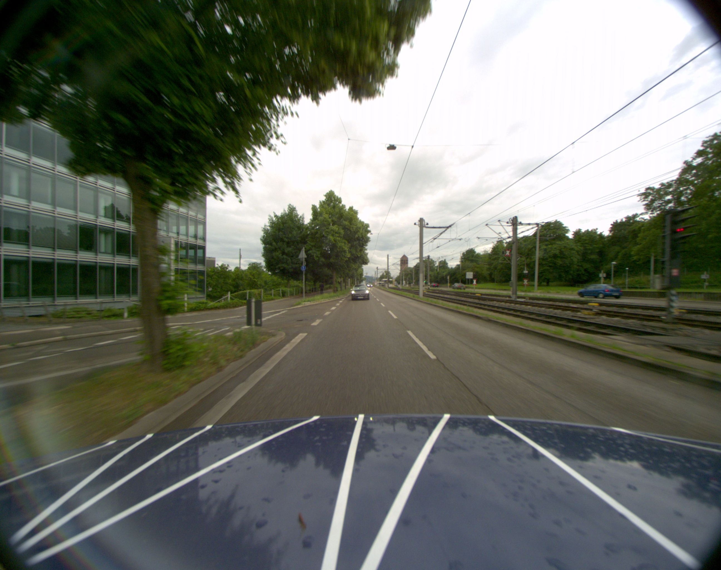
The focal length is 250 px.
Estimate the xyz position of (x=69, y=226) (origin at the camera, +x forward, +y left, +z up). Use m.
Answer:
(21.82, 25.24, 5.31)

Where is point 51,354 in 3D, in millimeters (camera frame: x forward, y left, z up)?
(6719, 8228, -1778)

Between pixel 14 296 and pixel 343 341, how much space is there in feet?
92.1

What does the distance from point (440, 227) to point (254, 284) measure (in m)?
59.7

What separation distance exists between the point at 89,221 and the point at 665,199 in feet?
198

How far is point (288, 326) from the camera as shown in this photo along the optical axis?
32.6ft

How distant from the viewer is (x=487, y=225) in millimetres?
24139

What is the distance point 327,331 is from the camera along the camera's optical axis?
28.8 ft

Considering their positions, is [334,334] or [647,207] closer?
[334,334]

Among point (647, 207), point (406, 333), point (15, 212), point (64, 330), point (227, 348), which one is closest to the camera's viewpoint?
point (227, 348)

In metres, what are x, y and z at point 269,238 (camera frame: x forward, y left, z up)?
(32.40, 11.84, 6.34)

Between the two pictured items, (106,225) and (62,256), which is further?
(106,225)

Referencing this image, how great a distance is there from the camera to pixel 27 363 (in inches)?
235

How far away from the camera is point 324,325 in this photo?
9.98 m

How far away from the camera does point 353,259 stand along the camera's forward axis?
36785 mm

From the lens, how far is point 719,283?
40518 millimetres

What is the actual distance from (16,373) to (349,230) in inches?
1111

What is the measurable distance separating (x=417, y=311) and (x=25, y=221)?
30.3 metres

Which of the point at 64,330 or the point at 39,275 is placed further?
the point at 39,275

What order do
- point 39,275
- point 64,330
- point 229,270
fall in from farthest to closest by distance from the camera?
point 229,270 → point 39,275 → point 64,330

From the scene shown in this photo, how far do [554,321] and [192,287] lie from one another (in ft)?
45.1

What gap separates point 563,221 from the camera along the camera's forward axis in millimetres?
56507

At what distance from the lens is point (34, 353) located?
691cm
